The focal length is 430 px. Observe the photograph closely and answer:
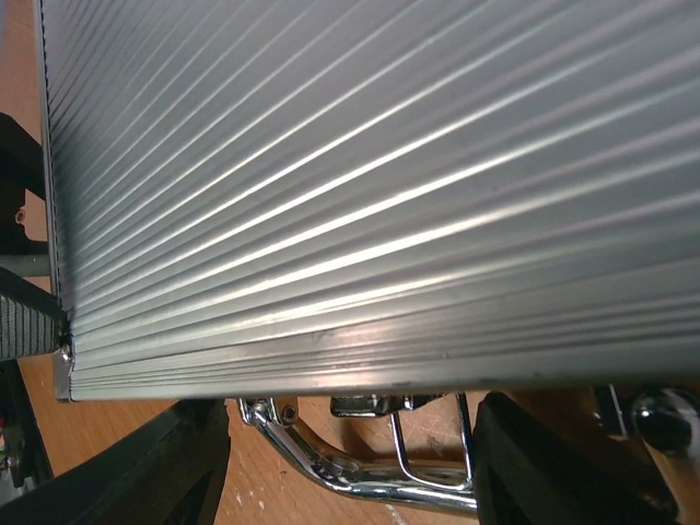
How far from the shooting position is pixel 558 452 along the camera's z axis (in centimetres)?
6.5

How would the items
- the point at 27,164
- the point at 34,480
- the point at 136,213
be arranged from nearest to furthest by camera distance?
1. the point at 136,213
2. the point at 27,164
3. the point at 34,480

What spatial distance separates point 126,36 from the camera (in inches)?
3.99

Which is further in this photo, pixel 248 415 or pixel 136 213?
pixel 248 415

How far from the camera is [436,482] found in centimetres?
10.5

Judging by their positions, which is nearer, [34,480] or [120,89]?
[120,89]

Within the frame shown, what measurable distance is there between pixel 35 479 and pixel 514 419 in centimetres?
45.1

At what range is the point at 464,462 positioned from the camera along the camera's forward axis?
0.350 ft

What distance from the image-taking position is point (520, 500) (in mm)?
70

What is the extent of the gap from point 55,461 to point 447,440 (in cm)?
37.5

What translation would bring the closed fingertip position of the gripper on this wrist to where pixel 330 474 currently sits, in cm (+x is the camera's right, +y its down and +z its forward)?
(-0.7, 2.9, 2.7)

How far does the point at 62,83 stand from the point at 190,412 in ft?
0.374

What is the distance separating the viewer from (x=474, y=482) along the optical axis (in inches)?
3.72

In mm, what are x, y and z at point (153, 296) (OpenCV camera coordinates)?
(-41, 8, 89)

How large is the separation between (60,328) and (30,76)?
411 mm

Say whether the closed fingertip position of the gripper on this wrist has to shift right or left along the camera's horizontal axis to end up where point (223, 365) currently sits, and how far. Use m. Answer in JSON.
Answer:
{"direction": "left", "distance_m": 0.022}

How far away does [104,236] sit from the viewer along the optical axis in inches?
4.21

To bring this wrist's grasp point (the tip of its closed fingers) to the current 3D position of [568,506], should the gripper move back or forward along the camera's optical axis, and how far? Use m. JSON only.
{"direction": "back", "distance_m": 0.041}

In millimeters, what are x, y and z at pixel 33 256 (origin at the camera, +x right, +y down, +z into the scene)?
(-126, -2, 169)

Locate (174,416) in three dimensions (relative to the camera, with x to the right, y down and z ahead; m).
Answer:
(-0.030, 0.027, 0.074)

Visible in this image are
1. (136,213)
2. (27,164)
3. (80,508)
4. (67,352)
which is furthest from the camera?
(27,164)

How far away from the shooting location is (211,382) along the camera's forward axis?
0.236 ft

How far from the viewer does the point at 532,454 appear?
0.066 m

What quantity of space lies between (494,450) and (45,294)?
0.401 ft

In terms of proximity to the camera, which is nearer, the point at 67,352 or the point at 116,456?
the point at 116,456

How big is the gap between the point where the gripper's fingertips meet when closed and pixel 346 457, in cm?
3.9

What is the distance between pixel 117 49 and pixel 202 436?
9.3 cm
